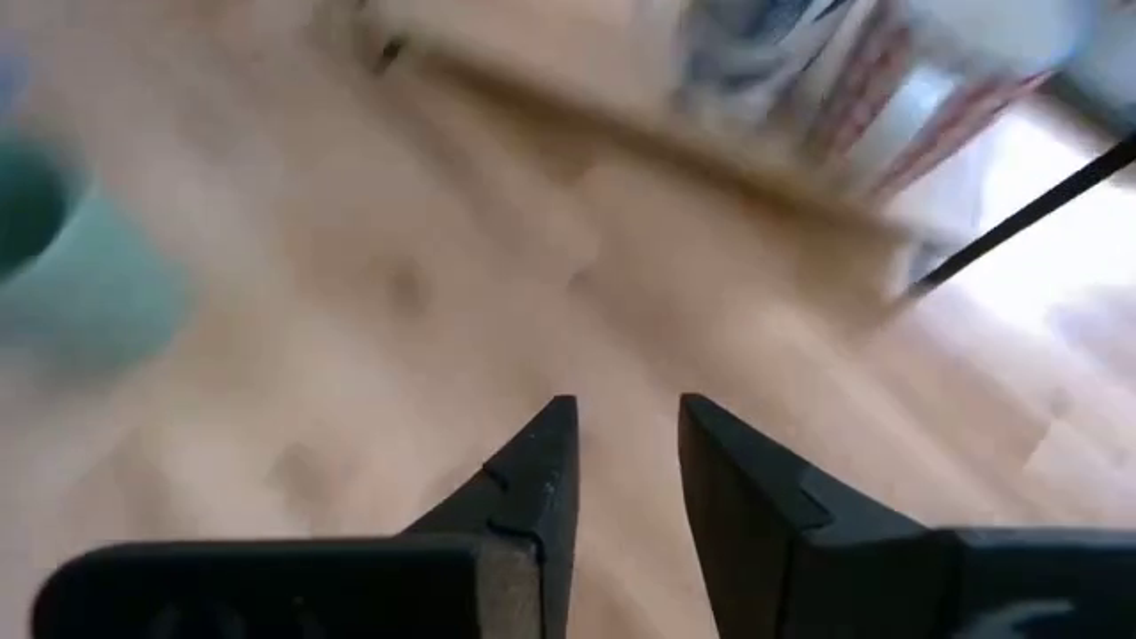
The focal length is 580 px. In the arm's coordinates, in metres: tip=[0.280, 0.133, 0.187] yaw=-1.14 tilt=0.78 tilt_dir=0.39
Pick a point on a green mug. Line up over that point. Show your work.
Green mug: at (93, 291)
Spot straight below the gripper: (578, 521)
Error right in the image ≈ -0.218 m
Error up in the image ≈ 0.085 m
Image right, in the arm's axes = (cos(yaw), sin(yaw)) = (cos(-1.14), sin(-1.14)) = (0.418, -0.909)
Image up, in the arm's axes = (-sin(yaw), cos(yaw)) = (0.909, 0.418)
Move = error right × image right + error up × image up = -0.218 × (0.418, -0.909) + 0.085 × (0.909, 0.418) = (-0.014, 0.234) m
New position = tip + move = (0.280, 0.133) + (-0.014, 0.234) = (0.266, 0.367) m
Distance to move = √((-0.014)² + 0.234²) = 0.234 m
Lined up before the move (within 0.02 m)? 0.234 ≥ 0.02, so no
